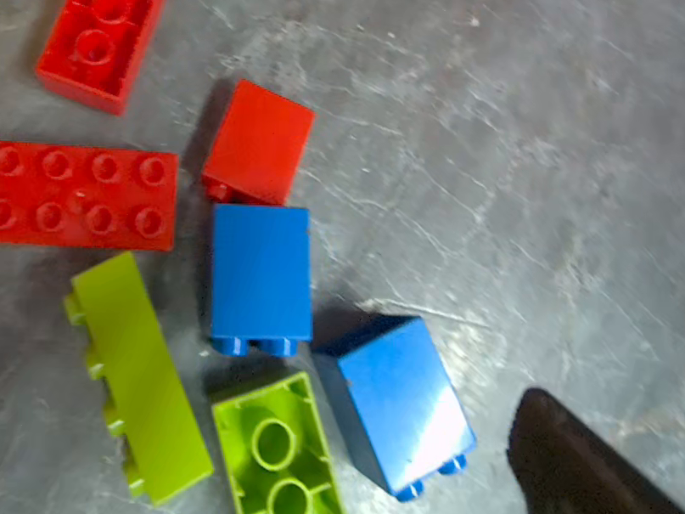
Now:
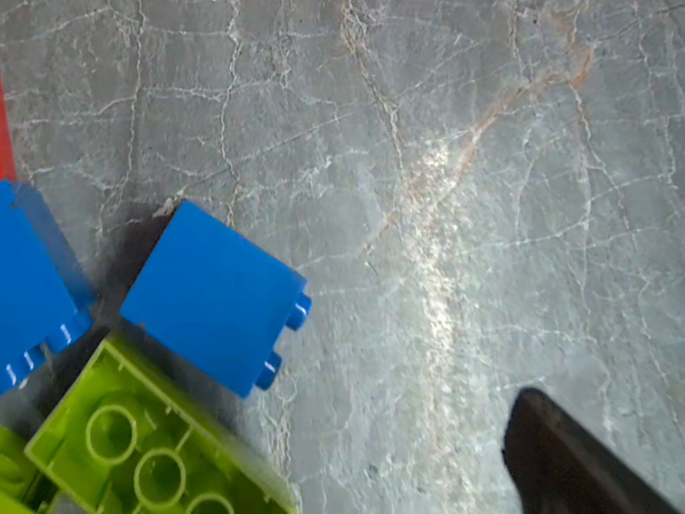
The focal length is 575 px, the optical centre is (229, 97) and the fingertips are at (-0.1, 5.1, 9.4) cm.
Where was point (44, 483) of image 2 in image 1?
[216, 442]
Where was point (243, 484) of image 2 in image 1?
out of view
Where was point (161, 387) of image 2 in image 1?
[327, 438]
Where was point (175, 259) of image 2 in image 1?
[389, 359]
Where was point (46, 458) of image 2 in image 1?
[223, 425]
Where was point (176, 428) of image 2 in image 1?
[319, 475]
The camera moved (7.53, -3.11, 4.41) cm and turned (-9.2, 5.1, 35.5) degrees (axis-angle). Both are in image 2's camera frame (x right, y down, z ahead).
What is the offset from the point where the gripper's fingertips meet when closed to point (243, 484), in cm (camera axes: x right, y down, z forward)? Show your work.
Match in image 1: out of view, so can't triangulate
Estimated depth ≈ 15.1 cm
Right of the camera ≈ 0.4 cm
Down from the camera ≈ 9.5 cm
Offset = (right, down, depth) - fingertips = (0.4, 9.5, 15.1) - (-0.1, 5.1, 9.4) = (0.5, 4.4, 5.7) cm
Would the fingertips close on that exact spot? no
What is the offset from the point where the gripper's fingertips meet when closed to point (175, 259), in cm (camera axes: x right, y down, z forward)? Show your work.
Match in image 1: (389, 359)
Lens distortion: small
Corrected for the turn = (389, 359) rotated by (9.2, -5.1, -35.5) degrees = (419, 140)
Parallax in x = 419 - 175 = 244 px
Pixels from centre = 419 - 229 = 190 px
Depth = (focal length · move right - pixels from centre · move ahead) / parallax = (575 · 7.53 - 190 · 4.41) / 244 = (4329.75 - 837.9) / 244 = 3491.85 / 244 = 14.3 cm
Right of the camera ≈ -1.3 cm
Down from the camera ≈ 3.8 cm
Offset = (right, down, depth) - fingertips = (-1.3, 3.8, 14.3) - (-0.1, 5.1, 9.4) = (-1.2, -1.3, 4.9) cm
Would the fingertips close on that exact spot? no
